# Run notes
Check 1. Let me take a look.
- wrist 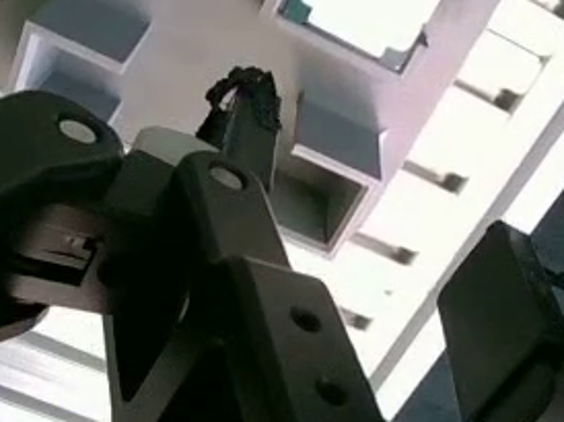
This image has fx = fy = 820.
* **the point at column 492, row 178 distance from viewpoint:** 0.328 m
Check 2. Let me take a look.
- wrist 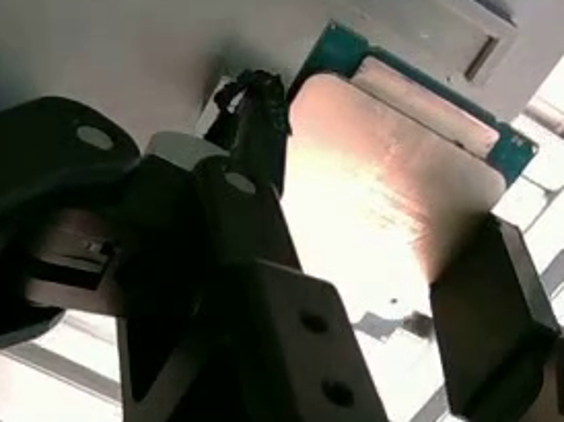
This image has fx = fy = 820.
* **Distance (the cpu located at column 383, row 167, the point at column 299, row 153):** 0.016 m
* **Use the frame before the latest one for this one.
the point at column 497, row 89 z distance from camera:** 0.311 m
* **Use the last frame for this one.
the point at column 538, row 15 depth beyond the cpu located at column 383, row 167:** 0.057 m
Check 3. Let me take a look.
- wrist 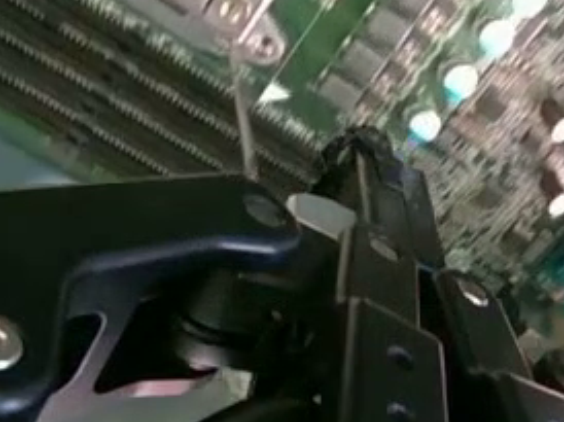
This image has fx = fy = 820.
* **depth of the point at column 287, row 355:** 0.112 m
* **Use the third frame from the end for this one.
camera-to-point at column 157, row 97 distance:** 0.313 m
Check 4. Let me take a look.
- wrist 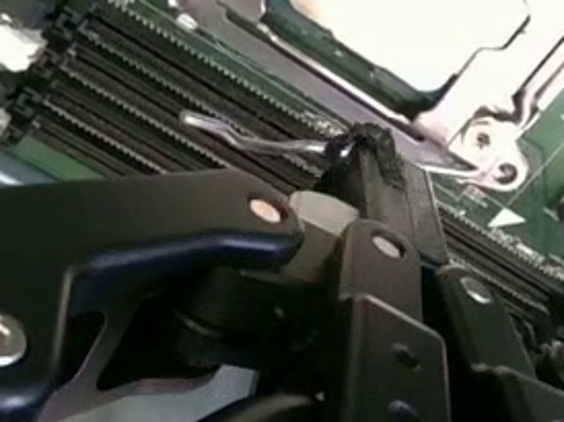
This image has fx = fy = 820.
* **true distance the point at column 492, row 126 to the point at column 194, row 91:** 0.067 m
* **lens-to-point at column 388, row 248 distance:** 0.123 m
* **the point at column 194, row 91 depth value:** 0.186 m
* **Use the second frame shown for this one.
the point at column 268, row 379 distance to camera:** 0.080 m
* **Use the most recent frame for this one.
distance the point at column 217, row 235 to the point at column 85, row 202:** 0.017 m
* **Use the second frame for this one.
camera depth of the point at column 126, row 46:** 0.219 m
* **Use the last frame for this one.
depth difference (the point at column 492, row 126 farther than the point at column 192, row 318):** 0.069 m
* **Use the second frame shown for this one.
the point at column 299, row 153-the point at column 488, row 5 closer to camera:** the point at column 299, row 153
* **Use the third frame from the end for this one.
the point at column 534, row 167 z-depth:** 0.236 m
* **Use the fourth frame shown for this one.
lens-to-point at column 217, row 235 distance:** 0.106 m
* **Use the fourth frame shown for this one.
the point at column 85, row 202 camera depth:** 0.100 m
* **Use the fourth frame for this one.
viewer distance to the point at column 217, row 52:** 0.181 m
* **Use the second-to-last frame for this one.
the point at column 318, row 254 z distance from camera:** 0.121 m
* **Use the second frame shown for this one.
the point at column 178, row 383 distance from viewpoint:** 0.097 m
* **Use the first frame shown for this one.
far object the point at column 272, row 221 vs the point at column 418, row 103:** the point at column 418, row 103
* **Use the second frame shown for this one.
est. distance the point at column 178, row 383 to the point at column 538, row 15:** 0.152 m
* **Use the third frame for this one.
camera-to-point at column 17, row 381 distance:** 0.073 m
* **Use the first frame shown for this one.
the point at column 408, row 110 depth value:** 0.309 m
